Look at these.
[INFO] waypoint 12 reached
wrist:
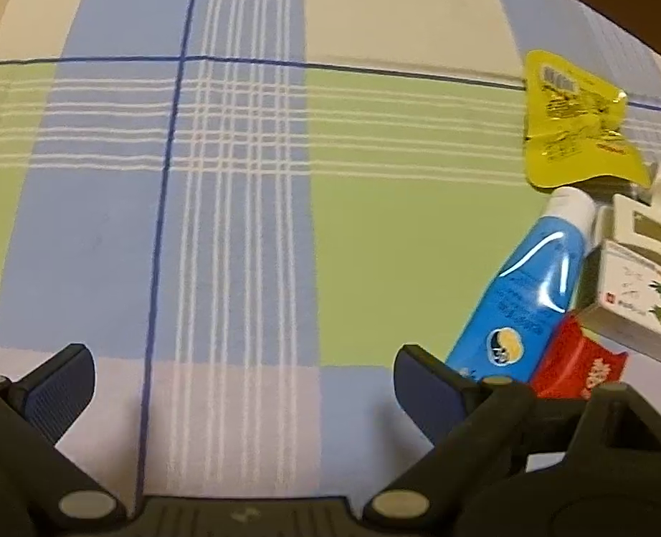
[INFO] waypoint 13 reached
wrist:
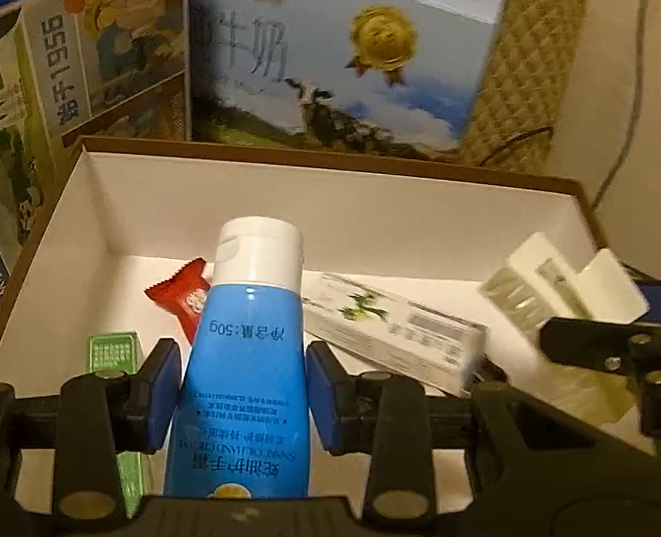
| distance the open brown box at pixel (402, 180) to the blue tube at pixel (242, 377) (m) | 0.23 |
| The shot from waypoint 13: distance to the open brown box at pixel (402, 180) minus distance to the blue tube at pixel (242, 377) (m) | 0.20 |
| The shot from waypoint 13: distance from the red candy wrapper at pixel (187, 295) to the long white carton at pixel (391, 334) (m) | 0.14 |
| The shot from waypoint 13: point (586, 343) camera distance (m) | 0.19 |
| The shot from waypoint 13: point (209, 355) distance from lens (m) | 0.14 |
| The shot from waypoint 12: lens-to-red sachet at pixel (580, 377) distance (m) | 0.21 |
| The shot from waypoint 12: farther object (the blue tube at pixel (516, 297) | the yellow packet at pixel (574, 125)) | yellow packet |
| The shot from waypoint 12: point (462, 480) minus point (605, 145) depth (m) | -0.21 |
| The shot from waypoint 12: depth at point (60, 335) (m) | 0.21 |
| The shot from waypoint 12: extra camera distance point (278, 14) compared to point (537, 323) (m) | 0.07 |
